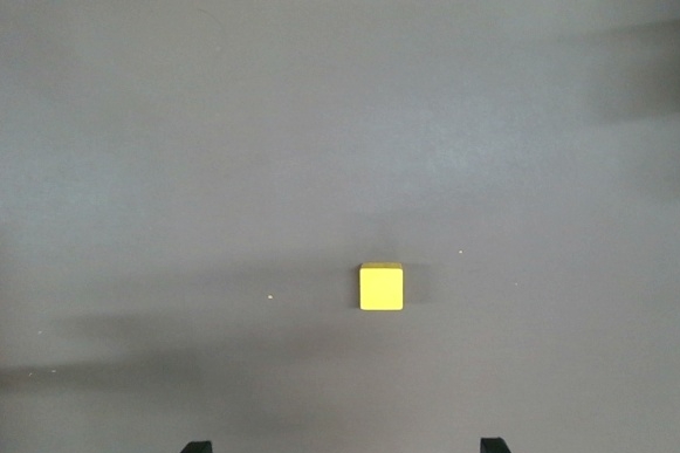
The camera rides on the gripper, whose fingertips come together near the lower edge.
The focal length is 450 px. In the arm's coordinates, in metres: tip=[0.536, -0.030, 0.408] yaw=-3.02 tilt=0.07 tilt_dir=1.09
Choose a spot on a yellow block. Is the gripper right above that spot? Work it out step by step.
Yellow block: pixel (380, 280)
Spot straight below the gripper: (377, 279)
Offset right in the picture ≈ 0.004 m
Offset up in the picture ≈ -0.001 m
Picture right, in the arm's axes = (cos(yaw), sin(yaw)) = (cos(-3.02), sin(-3.02)) = (-0.993, -0.121)
Picture up, in the arm's axes = (-sin(yaw), cos(yaw)) = (0.121, -0.993)
Move = offset right · picture right + offset up · picture up = 0.004 · (-0.993, -0.121) + (-0.001) · (0.121, -0.993) = (-0.004, 0.001) m
New position = tip + move = (0.536, -0.030) + (-0.004, 0.001) = (0.532, -0.029) m
Distance to move = √((-0.004)² + 0.001²) = 0.004 m
Lined up (within 0.02 m)? 0.004 < 0.02, so yes
